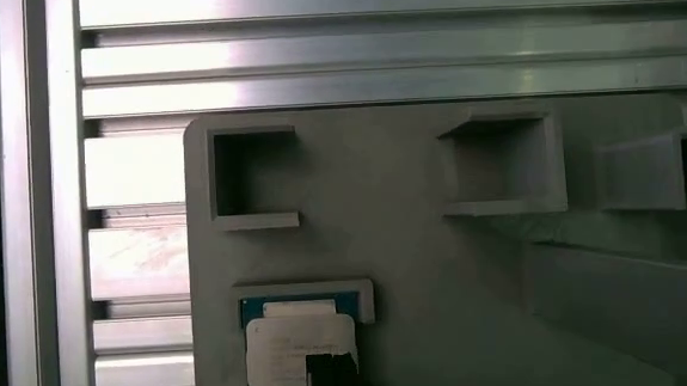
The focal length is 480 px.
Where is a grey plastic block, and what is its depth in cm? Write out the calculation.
Location: (641, 173)
Endpoints: (641, 140), (641, 208)
Span in the image = 208 - 140 = 68 px
Actual span: about 2.6 cm
Depth = focal length * actual span / span in the image = 480 * 2.6 / 68 = 18.4 cm
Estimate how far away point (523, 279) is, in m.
0.201
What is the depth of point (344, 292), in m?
0.189
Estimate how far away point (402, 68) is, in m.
0.211
